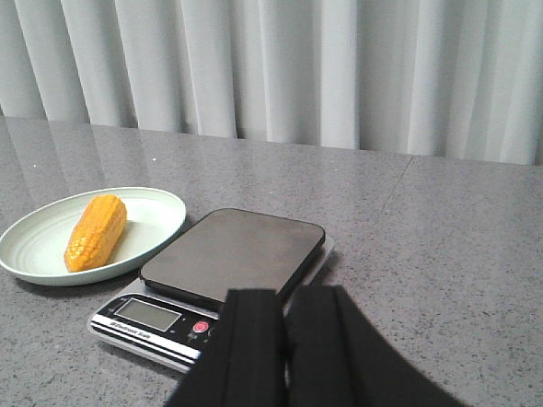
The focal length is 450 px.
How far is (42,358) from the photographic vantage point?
36.8cm

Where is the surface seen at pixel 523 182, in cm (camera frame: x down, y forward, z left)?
(-2.7, 60.2, -33.3)

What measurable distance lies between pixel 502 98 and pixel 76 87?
0.825m

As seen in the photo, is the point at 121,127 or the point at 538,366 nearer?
the point at 538,366

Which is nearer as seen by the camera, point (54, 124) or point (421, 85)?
point (421, 85)

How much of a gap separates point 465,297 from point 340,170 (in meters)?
0.315

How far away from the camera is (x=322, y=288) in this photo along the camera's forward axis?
0.352 ft

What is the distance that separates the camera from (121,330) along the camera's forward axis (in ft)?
1.192

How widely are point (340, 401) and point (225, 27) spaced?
788 mm

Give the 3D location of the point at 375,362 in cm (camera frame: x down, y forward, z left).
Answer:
(2.7, 7.8, -1.8)

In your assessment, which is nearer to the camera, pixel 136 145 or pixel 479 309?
pixel 479 309

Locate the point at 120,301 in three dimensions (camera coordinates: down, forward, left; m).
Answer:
(0.084, 0.395, 0.130)

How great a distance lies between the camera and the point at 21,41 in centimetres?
97.7

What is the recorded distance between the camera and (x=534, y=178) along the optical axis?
61.5cm

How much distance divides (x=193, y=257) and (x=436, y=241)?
256 millimetres

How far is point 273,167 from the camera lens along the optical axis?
70.6 cm

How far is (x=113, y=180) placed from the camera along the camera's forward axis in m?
0.695

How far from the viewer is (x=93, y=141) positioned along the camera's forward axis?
34.46 inches

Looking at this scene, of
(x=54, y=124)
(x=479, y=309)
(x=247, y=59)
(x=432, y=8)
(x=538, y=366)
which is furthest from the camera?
(x=54, y=124)

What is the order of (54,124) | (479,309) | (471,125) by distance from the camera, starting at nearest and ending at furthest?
(479,309), (471,125), (54,124)

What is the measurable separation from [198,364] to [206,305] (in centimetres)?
30.4

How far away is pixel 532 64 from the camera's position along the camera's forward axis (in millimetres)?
609

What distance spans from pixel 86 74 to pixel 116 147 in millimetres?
195
